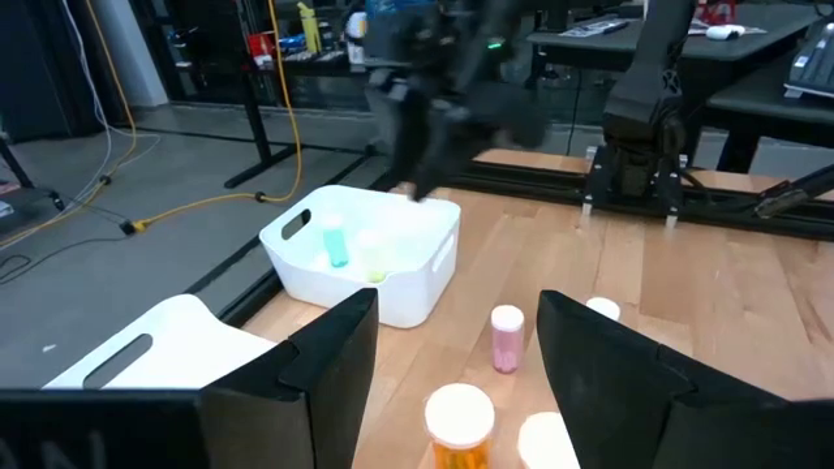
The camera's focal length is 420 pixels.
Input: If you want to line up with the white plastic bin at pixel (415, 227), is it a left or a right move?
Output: left
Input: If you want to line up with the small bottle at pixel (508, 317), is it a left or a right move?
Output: right
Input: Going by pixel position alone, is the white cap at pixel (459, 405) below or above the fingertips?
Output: below
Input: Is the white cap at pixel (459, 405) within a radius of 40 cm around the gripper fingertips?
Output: yes
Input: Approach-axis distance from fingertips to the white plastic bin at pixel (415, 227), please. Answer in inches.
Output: 15.5 in
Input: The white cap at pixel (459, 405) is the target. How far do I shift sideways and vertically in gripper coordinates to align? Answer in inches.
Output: 0.6 in right, 5.8 in down
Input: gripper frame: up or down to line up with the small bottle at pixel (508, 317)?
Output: down
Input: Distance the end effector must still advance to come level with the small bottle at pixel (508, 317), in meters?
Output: 0.218 m
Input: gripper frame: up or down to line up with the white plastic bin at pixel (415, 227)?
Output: down
